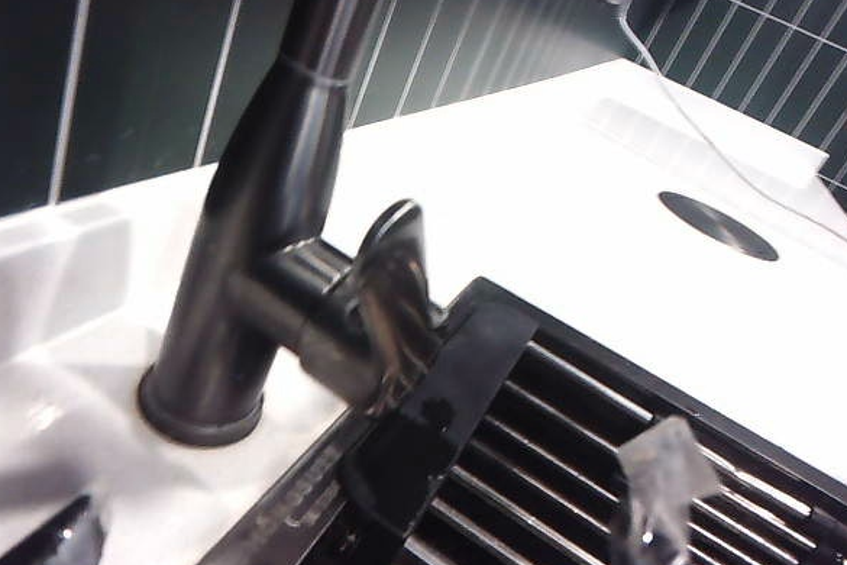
Laterally, the ribbed rack near (576, 491) lies away from the gripper tips by 108 mm to the right.
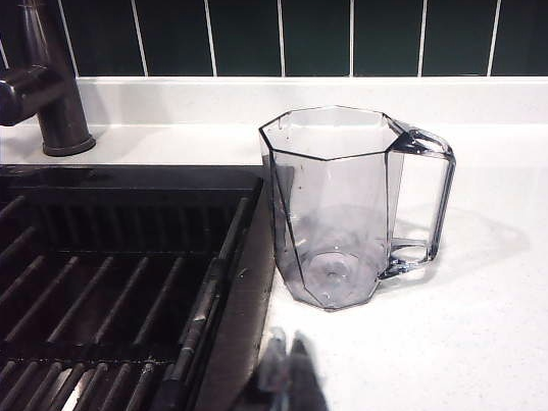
Laterally, the ribbed black rack near (101, 283) lies away from the gripper tips by 186 mm to the left.
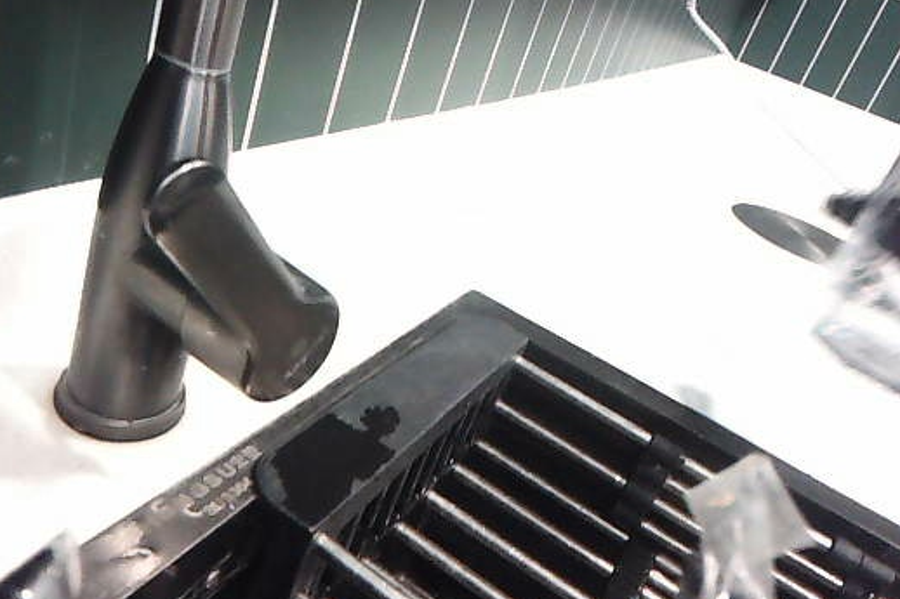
Laterally, the ribbed black rack near (570, 544) lies away from the gripper tips by 74 mm to the right.
